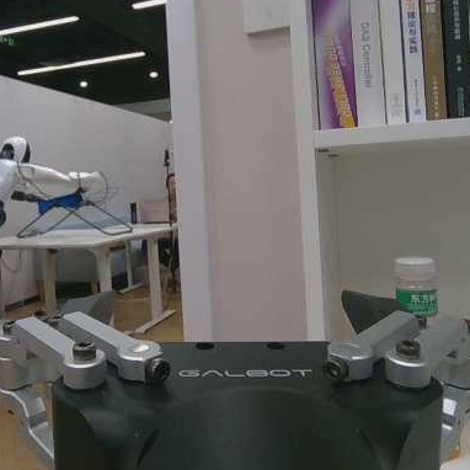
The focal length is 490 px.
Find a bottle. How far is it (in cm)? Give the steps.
Location: (415, 274)
Edges: (396, 289), (436, 289)
Size in pixels = 436 - 396 = 40 px
Real size ≈ 3.9 cm
Distance = focal length × real size / size in pixels = 490 × 3.9 / 40 = 47.8 cm
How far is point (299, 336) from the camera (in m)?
0.758
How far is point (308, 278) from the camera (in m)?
0.509
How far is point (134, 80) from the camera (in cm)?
696.6
